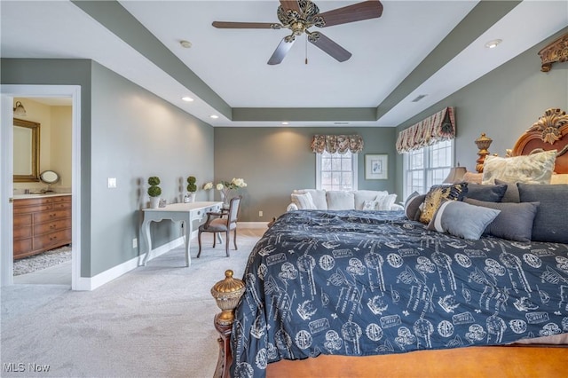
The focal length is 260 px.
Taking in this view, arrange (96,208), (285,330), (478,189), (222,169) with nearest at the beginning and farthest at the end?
(285,330) < (478,189) < (96,208) < (222,169)

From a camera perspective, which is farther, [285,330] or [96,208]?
[96,208]

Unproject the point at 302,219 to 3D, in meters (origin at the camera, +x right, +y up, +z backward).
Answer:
(0.16, -0.27, -2.30)

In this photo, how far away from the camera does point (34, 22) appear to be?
6.96 feet

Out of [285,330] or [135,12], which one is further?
[135,12]

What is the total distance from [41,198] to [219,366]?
4254mm

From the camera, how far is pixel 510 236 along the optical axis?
5.16 ft

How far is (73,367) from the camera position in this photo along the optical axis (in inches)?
65.0

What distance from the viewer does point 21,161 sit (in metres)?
4.41

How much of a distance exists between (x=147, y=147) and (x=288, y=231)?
2.97m

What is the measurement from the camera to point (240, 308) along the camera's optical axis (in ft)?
4.18

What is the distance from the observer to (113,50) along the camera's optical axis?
8.40 ft

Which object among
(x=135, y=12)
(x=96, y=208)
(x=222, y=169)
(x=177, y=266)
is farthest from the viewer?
(x=222, y=169)

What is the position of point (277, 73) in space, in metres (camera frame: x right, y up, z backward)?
(-0.10, 1.70, -3.82)

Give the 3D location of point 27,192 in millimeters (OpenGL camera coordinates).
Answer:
(-4362, -68, -4445)

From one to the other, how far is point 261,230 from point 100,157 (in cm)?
378

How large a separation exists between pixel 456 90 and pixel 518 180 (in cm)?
223

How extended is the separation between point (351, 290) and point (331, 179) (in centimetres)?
526

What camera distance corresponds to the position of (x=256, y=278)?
1.33m

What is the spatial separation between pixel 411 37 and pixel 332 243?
2.64m

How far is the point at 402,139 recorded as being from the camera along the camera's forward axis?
550 cm

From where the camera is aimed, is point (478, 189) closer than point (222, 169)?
Yes

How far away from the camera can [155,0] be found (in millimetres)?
2279
